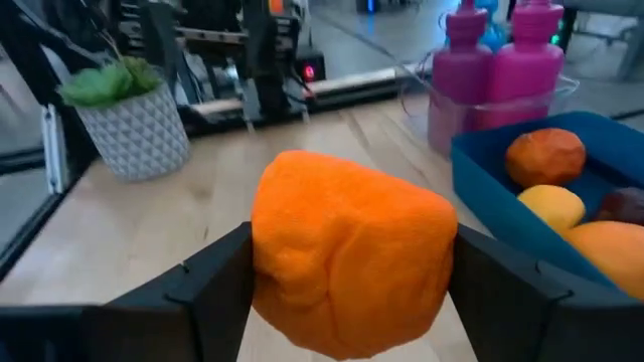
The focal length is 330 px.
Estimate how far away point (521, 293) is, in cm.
6.7
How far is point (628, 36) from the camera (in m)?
2.716
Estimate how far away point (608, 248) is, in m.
0.235
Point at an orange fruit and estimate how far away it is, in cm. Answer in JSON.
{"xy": [354, 230], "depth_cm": 8.5}
